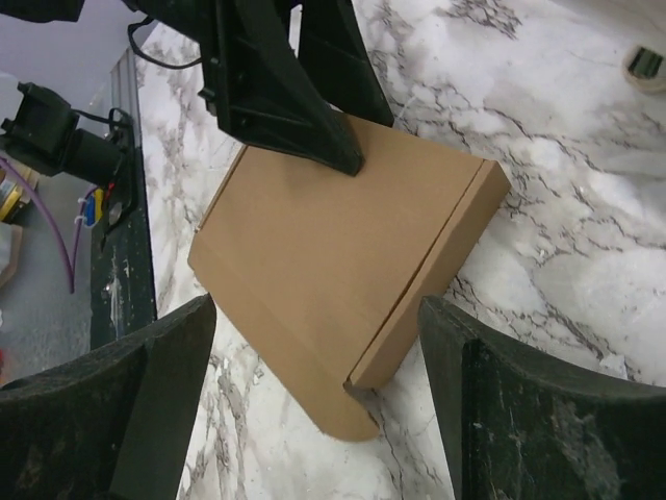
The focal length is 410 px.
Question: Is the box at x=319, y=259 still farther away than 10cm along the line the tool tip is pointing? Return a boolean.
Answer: false

